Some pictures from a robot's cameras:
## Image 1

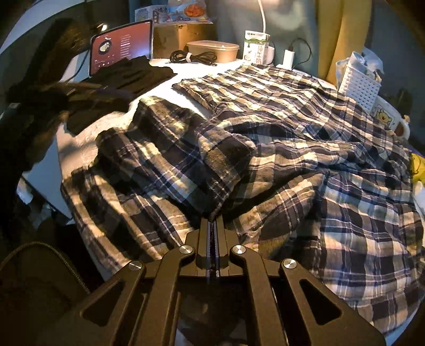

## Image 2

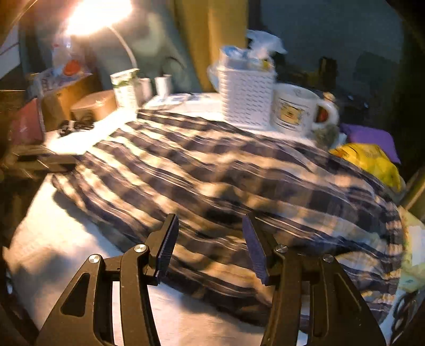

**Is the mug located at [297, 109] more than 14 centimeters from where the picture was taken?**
yes

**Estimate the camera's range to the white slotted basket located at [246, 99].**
about 26.8 centimeters

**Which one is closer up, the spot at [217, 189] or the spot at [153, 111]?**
the spot at [217, 189]

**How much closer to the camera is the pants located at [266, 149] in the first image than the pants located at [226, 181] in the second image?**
3.6 centimeters

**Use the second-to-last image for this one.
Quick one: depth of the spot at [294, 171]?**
about 12.5 centimeters

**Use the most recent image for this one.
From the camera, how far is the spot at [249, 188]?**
about 16.7 centimeters

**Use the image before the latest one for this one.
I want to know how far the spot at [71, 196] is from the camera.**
about 11.7 centimeters

